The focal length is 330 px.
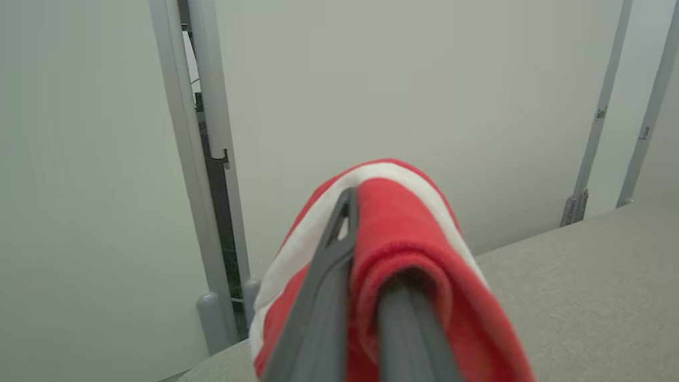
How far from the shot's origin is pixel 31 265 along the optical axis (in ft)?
1.54

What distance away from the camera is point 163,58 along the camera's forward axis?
44.6cm

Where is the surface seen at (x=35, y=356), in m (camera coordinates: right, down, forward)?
(-0.468, 0.254, 0.519)

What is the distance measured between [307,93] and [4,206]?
0.43 m

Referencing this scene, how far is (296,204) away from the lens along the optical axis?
609 millimetres

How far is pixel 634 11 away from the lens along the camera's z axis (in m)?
0.71

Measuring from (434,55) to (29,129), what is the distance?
1.995 ft

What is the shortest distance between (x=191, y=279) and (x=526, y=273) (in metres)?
0.54

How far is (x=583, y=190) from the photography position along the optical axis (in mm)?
945

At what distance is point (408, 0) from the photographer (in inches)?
20.68

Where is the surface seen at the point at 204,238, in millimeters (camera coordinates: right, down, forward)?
(-225, 79, 568)

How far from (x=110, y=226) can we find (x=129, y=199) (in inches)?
1.95

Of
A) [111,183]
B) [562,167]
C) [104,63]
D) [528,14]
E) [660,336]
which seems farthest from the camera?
[562,167]

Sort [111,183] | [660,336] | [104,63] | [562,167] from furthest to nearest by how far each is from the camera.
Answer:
[562,167] > [111,183] > [104,63] > [660,336]

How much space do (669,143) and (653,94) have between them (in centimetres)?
13.1

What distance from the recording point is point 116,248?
513mm

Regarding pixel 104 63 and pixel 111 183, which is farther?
pixel 111 183

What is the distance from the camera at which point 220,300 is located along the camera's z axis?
2.069ft

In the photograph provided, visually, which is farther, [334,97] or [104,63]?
[334,97]

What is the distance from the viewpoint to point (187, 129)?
0.49 m

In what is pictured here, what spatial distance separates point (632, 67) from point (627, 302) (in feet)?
2.35

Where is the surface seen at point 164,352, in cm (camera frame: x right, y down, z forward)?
(-31.7, 29.3, 62.0)

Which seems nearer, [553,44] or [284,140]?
[284,140]
